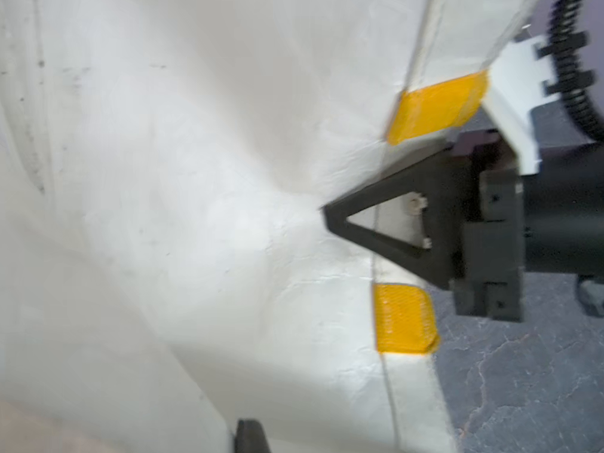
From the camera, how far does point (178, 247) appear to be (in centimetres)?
22.2

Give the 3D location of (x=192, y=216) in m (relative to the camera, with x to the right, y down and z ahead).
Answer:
(-0.064, -0.006, 0.226)

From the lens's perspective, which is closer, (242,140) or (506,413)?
(242,140)

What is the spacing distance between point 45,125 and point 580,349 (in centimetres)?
57.4

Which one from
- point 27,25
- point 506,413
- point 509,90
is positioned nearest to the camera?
point 27,25

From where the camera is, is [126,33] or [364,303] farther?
[364,303]

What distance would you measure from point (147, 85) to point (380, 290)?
6.46 inches

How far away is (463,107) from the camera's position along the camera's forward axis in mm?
198

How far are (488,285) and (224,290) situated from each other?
13.6cm

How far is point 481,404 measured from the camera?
45.3 centimetres

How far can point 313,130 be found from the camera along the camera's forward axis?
213mm

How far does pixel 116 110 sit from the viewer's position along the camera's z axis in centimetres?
19.3

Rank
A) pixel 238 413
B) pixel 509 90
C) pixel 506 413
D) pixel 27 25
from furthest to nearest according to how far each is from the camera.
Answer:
1. pixel 506 413
2. pixel 238 413
3. pixel 509 90
4. pixel 27 25

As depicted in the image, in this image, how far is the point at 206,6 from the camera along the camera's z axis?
0.641 ft

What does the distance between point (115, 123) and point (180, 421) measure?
161 mm

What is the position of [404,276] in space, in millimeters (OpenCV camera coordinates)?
(51, 25, 229)

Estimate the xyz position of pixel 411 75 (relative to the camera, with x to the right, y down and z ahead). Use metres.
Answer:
(0.043, -0.059, 0.179)

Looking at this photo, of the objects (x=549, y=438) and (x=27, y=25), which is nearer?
(x=27, y=25)

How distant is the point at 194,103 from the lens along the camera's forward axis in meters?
0.206

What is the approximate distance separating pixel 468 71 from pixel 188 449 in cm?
17.2

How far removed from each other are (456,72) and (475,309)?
0.361 ft

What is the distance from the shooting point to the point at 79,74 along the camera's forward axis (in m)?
0.182

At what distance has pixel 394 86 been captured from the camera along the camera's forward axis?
0.186 metres
